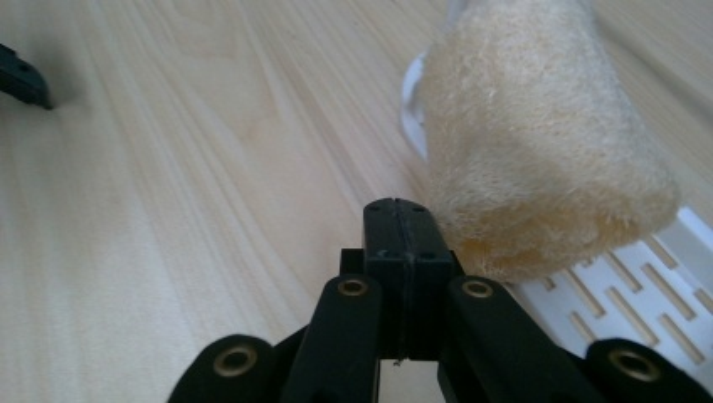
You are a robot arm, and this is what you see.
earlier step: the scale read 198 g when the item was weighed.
What depth does the camera see the white tray at <639, 277> at? Round it.
Answer:
The camera is separated from the white tray at <639, 277> by 14cm.
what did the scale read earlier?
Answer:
the scale read 198 g.
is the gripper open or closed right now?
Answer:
the gripper is closed, with its fingertips pressed together.
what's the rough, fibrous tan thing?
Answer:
a loofah sponge
Please determine how far apart the white tray at <639, 277> and pixel <74, 361> are. Round it.
Answer:
distance from the white tray at <639, 277> to pixel <74, 361> is roughly 21cm
What's the range from the camera to pixel <140, 370>? Round it.
Answer:
The estimated depth of pixel <140, 370> from the camera is 13cm.
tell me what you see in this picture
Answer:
a black robot gripper is over a light wood-grain surface, next to a tan loofah and a white slotted tray, with part of another black object at the left edge.
